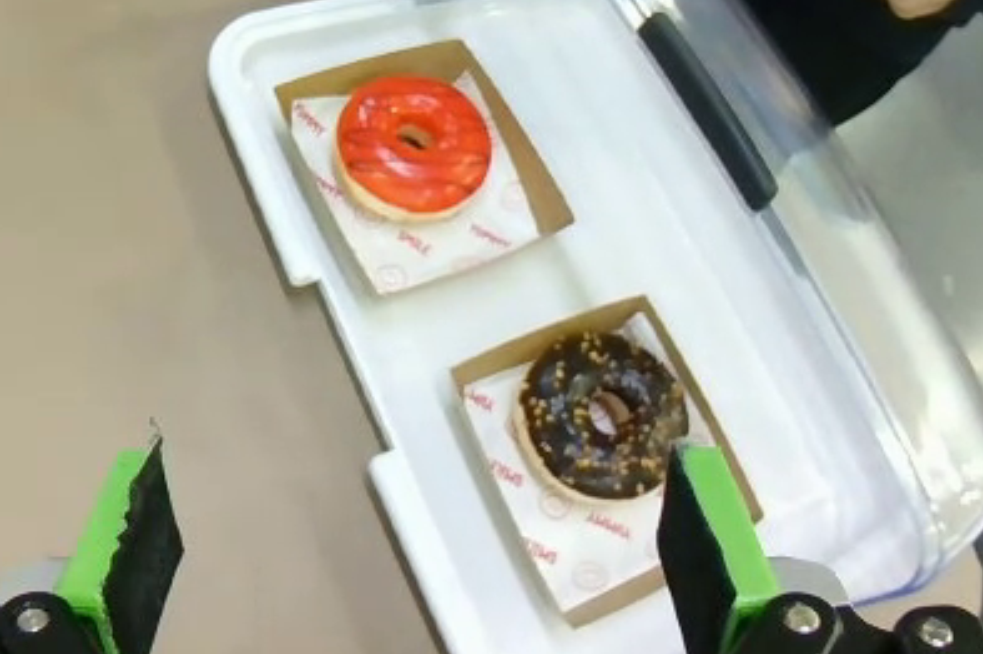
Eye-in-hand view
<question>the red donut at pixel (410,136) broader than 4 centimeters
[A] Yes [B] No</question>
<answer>A</answer>
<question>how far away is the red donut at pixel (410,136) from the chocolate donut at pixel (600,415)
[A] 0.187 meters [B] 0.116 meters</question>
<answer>A</answer>
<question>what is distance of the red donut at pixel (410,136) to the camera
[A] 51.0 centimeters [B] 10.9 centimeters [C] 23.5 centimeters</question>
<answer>A</answer>
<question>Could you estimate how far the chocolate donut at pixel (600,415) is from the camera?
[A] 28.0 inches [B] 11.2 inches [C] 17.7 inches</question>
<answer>C</answer>
